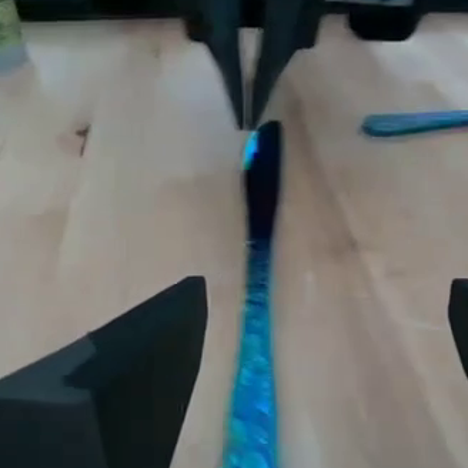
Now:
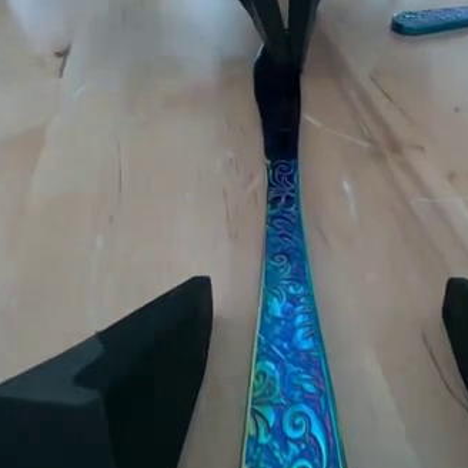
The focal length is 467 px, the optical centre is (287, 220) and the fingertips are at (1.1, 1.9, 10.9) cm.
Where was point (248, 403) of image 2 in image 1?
[221, 453]
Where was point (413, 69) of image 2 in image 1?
[374, 169]
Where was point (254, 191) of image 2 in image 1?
[235, 279]
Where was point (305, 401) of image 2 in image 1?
[258, 450]
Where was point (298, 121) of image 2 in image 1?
[275, 210]
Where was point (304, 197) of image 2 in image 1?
[274, 285]
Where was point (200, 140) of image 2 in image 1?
[196, 229]
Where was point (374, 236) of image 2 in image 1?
[325, 323]
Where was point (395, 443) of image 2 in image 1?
out of view
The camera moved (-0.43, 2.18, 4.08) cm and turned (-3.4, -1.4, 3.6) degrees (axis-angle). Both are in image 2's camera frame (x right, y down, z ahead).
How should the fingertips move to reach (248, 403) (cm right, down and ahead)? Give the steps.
Match in image 1: (221, 453)
Lens distortion: small, but the parallax is too slight for a reliable depth
Estimated depth ≈ 9.4 cm
Right of the camera = (x − centre x) × depth ÷ focal length = (248 − 287) × 9.4 ÷ 467 = -0.8 cm
Down from the camera = (y − centre y) × depth ÷ focal length = (403 − 220) × 9.4 ÷ 467 = 3.7 cm
Offset = (right, down, depth) − fingertips = (-0.8, 3.7, 9.4) − (1.1, 1.9, 10.9) = (-1.9, 1.8, -1.5) cm
If I closed now, would that point be between the fingertips? maybe
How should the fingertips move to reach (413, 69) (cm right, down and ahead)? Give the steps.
Match in image 1: (374, 169)
Lens distortion: small
Without the rotation = (374, 169) rotated by (3.4, 1.4, -3.6) degrees = (382, 135)
Shift in y = 135 − 69 = 66 px
Pixels from centre = 135 − 220 = -85 px
Depth = (focal length × move down − pixels from centre × move ahead) ÷ shift = (467 × 2.18 − (-85) × 4.08) ÷ 66 = (1018.06 − (-346.8)) ÷ 66 = 1364.86 ÷ 66 = 20.7 cm
Right of the camera = (x − centre x) × depth ÷ focal length = (413 − 287) × 20.7 ÷ 467 = 5.6 cm
Down from the camera = (y − centre y) × depth ÷ focal length = (69 − 220) × 20.7 ÷ 467 = -6.7 cm
Offset = (right, down, depth) − fingertips = (5.6, -6.7, 20.7) − (1.1, 1.9, 10.9) = (4.5, -8.6, 9.8) cm
If I closed now, would that point be between the fingertips? no
